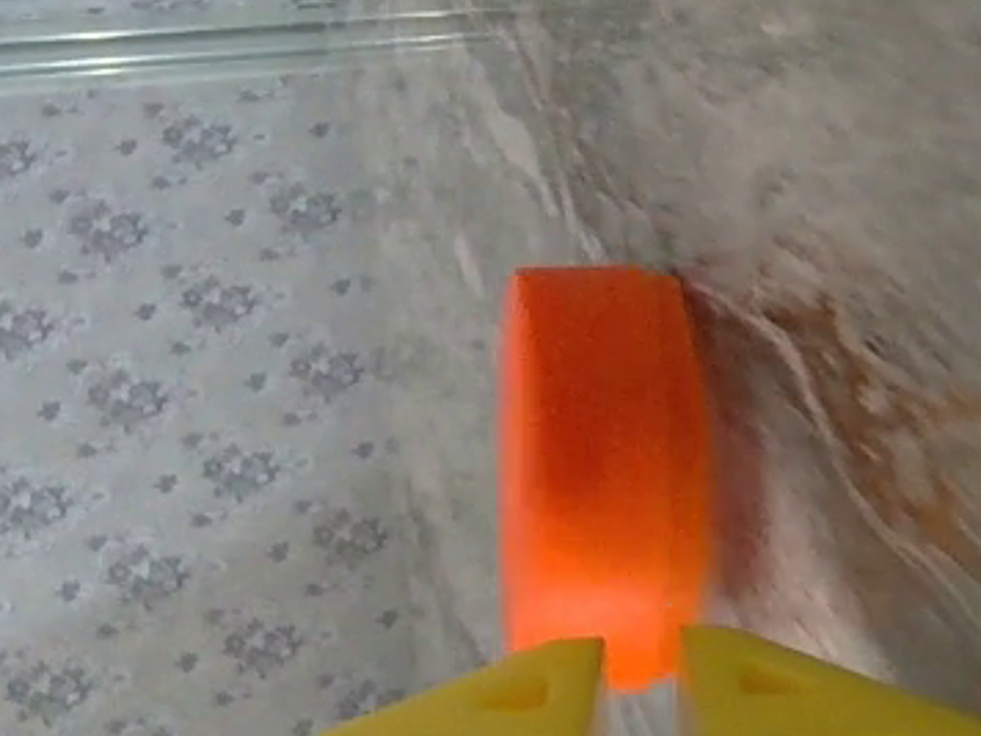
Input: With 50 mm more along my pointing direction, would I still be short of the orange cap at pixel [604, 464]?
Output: No
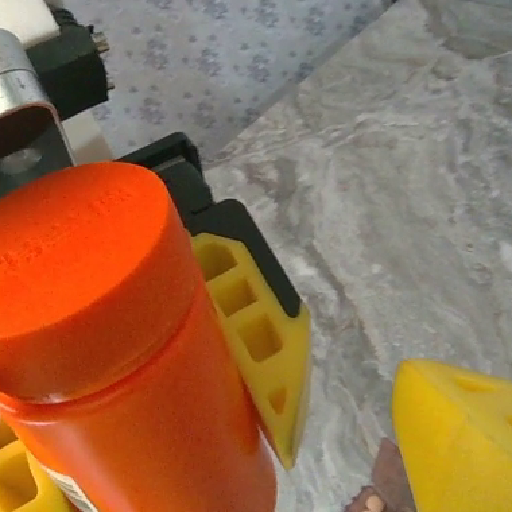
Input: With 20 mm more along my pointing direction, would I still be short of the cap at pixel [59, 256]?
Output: No
